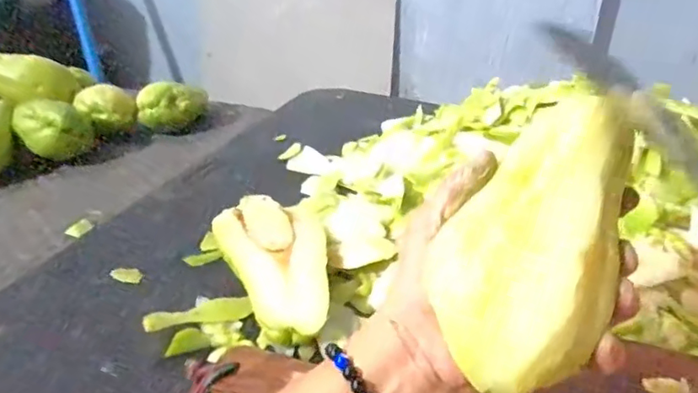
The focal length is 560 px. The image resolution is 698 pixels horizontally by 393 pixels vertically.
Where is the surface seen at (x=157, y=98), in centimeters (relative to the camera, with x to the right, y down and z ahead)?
(-28.6, -14.6, 83.5)

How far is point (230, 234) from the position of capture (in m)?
0.485

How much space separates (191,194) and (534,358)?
0.493 metres

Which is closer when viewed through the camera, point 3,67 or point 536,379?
point 536,379

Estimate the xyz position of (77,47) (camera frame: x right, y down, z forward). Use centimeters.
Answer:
(-76.8, -42.2, 158.8)

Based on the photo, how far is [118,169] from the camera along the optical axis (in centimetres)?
76.5

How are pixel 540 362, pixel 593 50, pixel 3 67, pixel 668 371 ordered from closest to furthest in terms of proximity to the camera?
pixel 540 362
pixel 668 371
pixel 3 67
pixel 593 50

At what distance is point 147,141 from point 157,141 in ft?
0.048

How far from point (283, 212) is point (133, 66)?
1.667m

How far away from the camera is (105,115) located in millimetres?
813

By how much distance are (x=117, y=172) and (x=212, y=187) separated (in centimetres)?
16.6

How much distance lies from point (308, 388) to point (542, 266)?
0.129 metres

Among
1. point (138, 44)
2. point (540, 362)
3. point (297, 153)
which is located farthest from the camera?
point (138, 44)

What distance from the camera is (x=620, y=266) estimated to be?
11.14 inches

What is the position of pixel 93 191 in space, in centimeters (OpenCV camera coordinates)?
(-31.8, -0.7, 69.6)

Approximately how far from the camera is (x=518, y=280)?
10.02 inches

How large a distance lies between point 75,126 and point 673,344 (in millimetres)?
741

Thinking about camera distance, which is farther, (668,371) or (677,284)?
(677,284)

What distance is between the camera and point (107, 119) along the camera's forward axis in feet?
2.667

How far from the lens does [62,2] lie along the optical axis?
5.058 ft

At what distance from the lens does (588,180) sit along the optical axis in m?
0.278

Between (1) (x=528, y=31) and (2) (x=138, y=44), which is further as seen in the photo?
(2) (x=138, y=44)

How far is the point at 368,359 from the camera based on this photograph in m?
0.286
